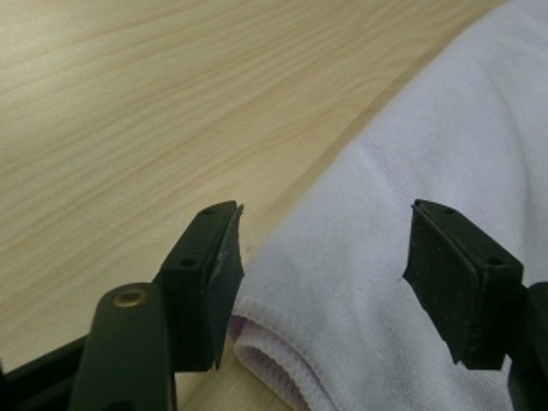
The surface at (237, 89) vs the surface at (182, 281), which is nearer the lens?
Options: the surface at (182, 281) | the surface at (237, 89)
the surface at (182, 281)
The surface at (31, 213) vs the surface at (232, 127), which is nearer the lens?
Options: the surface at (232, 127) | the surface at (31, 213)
the surface at (31, 213)
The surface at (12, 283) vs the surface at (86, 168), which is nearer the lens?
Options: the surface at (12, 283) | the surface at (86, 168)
the surface at (12, 283)
